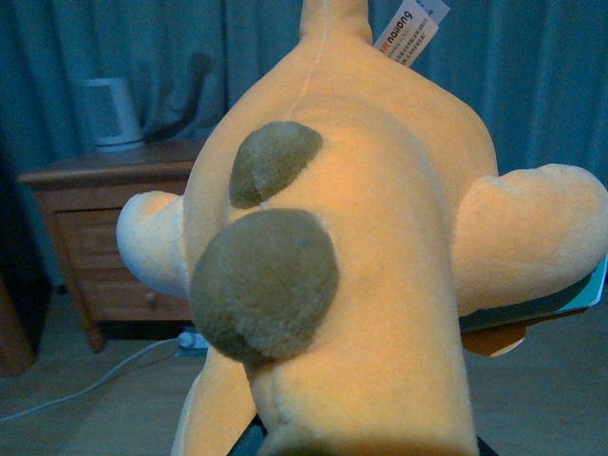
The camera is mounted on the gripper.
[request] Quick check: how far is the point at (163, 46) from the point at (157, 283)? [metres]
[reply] 1.105 m.
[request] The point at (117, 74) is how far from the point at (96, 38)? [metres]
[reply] 0.106 m.
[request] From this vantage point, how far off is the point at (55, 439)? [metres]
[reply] 0.773 m.
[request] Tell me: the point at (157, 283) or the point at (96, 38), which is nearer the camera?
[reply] The point at (157, 283).
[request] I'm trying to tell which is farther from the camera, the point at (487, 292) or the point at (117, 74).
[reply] The point at (117, 74).
